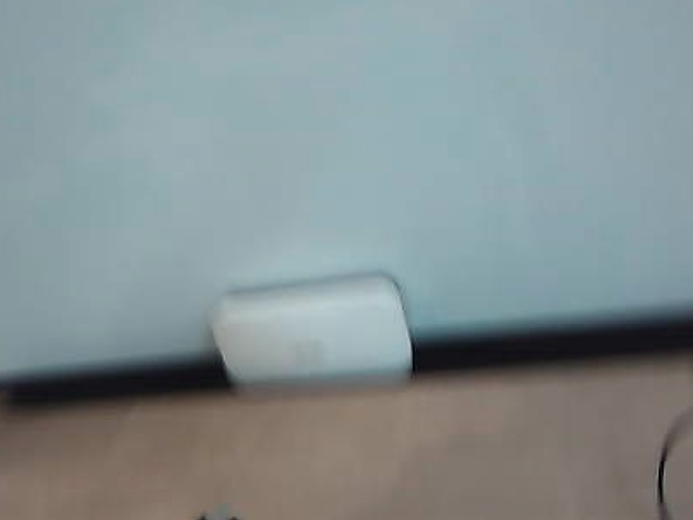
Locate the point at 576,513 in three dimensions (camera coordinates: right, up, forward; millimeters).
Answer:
(344, -380, 1227)

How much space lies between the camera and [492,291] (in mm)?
499

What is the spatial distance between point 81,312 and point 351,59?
283 mm

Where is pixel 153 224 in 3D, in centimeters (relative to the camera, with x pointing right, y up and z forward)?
(-12.9, 2.4, 51.6)

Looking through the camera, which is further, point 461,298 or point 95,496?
point 95,496

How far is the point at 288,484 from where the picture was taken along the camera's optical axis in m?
1.43

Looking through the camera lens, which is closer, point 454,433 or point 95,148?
point 95,148

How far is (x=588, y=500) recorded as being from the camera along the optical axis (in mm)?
1244

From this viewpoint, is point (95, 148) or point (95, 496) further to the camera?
point (95, 496)

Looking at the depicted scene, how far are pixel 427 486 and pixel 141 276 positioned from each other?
3.048 ft

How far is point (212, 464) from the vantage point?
1.52 metres

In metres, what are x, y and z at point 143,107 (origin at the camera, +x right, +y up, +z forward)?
(-0.125, 0.094, 0.472)

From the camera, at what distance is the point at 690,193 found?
1.460ft

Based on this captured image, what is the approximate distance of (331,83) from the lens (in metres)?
0.44

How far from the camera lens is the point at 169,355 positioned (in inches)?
22.61

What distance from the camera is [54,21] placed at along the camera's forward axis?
1.480ft

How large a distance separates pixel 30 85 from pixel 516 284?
1.079 ft

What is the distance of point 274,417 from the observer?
62.95 inches

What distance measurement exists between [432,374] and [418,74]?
0.640 feet

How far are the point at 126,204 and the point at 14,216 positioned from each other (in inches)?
3.46

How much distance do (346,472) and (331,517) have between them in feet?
0.32
